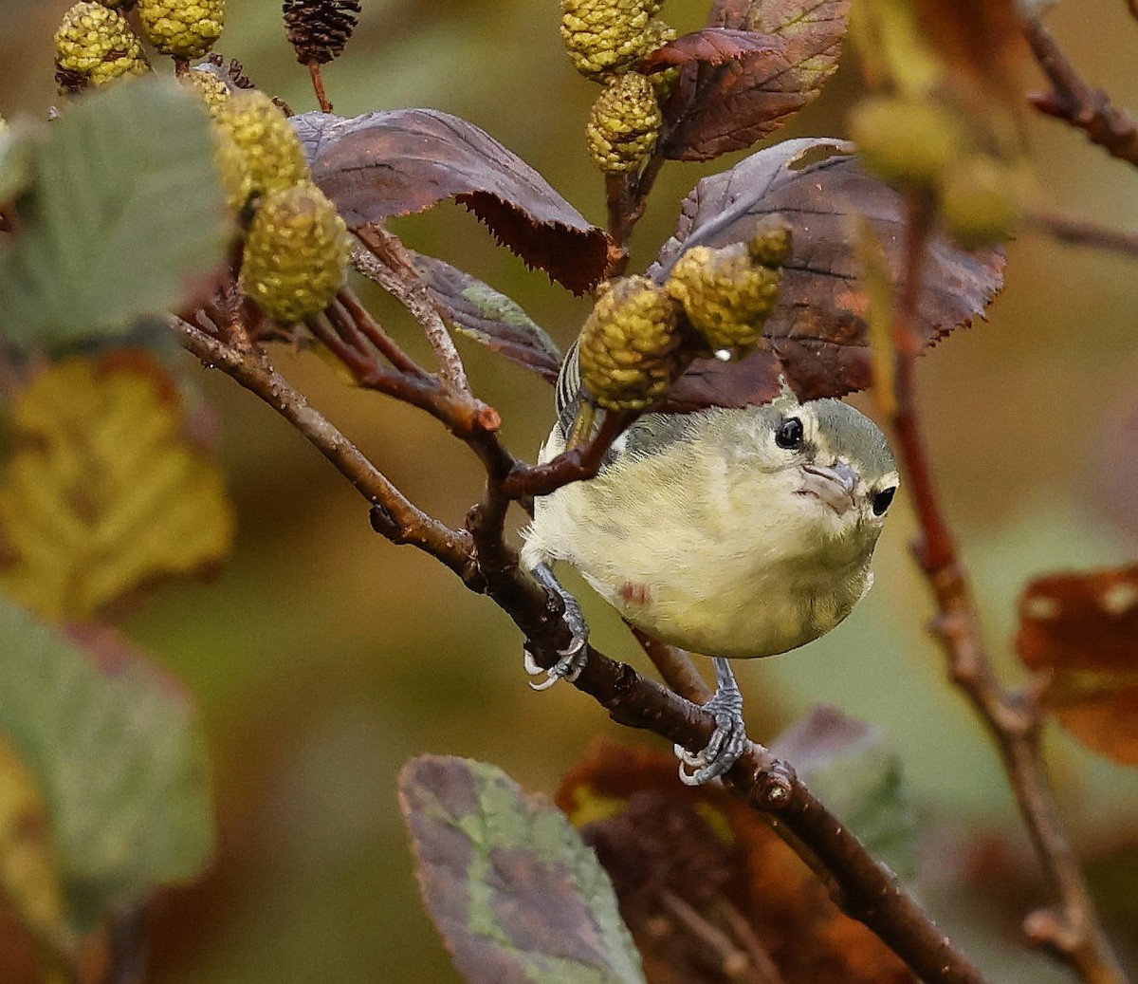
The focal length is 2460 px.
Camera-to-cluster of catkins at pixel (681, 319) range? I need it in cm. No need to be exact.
around 28cm

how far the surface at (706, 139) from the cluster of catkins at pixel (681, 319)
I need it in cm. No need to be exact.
around 12cm

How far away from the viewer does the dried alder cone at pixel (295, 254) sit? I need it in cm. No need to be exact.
around 27cm

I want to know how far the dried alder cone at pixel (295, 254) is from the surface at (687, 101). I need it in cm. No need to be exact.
around 14cm

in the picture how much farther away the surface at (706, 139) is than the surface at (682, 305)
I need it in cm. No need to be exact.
around 12cm

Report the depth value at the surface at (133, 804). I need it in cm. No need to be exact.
around 26cm

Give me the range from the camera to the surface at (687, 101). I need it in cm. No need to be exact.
around 40cm

